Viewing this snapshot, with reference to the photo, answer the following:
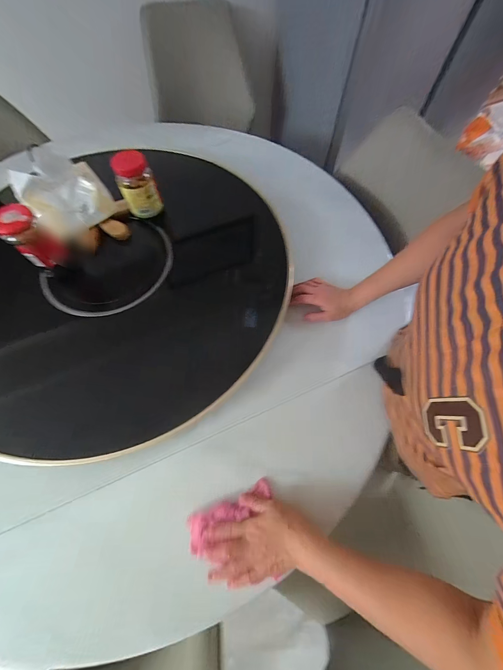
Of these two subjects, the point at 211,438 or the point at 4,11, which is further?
the point at 4,11

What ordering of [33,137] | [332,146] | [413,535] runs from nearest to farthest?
1. [413,535]
2. [33,137]
3. [332,146]

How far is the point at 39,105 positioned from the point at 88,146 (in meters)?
0.23

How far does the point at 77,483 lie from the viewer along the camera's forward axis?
1.485ft

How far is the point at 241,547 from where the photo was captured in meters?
0.40

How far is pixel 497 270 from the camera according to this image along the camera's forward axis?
0.734 ft

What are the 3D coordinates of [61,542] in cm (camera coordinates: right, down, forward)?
(-30.7, 33.4, 42.1)

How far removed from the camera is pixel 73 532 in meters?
0.43

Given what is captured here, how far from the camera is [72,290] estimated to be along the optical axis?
566 millimetres

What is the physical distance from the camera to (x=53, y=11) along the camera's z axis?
71.2 centimetres

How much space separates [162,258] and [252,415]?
461 mm

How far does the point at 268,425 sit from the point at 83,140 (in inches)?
64.60

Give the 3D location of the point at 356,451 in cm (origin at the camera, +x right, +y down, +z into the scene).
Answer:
(18.8, 20.9, 46.6)

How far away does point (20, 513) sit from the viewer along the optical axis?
436 mm

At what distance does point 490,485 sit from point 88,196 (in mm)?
757

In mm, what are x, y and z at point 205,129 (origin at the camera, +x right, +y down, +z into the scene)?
(-160, -718, 912)

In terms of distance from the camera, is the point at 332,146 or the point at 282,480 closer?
the point at 282,480

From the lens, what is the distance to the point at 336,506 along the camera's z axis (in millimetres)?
435

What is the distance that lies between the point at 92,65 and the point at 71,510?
1.34 metres

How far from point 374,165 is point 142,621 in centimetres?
151.1

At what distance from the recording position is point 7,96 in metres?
1.08

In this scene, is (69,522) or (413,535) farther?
(413,535)

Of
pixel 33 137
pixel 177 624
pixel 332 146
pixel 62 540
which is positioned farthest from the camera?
pixel 332 146
